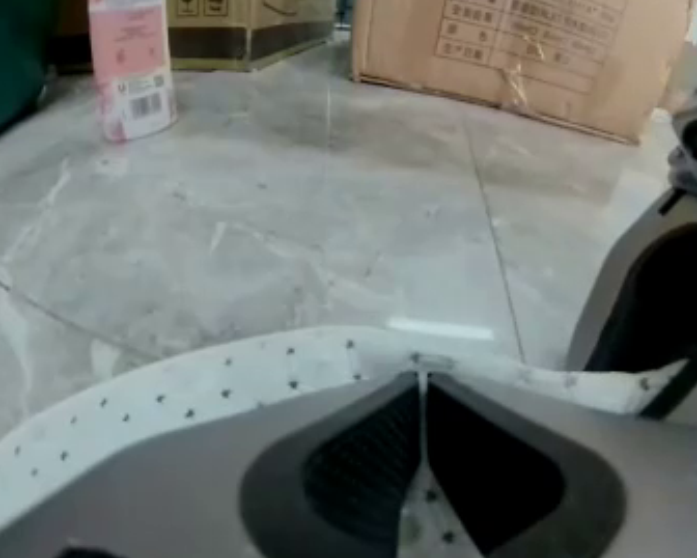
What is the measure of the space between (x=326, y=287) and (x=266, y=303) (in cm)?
2.8

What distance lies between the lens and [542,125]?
37.7 cm

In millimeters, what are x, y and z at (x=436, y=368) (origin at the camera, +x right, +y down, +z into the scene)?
(34, 37, 123)

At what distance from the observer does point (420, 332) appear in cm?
13.2

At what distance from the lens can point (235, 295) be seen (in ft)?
0.47

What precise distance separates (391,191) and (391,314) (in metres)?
0.10

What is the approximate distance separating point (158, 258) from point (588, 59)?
0.57 metres

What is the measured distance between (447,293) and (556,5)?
1.522 feet

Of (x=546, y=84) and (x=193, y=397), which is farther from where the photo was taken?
(x=546, y=84)

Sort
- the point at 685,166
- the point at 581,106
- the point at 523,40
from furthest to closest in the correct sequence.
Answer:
the point at 581,106 > the point at 523,40 > the point at 685,166

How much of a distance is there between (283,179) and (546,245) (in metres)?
0.18

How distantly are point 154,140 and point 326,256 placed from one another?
8.10 inches

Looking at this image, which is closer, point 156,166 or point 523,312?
point 523,312

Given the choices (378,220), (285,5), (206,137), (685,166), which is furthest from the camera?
(285,5)

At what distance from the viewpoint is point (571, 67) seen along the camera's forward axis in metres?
0.32

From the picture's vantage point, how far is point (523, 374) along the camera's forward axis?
117 millimetres

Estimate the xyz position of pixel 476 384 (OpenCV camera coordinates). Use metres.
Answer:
(0.041, 0.037, 0.098)

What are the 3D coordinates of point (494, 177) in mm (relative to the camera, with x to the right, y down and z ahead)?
(124, -86, 237)

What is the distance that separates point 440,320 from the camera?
137 mm

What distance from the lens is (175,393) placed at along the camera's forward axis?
124mm

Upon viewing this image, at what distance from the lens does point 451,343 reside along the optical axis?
0.421 feet

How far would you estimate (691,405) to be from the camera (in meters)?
0.05
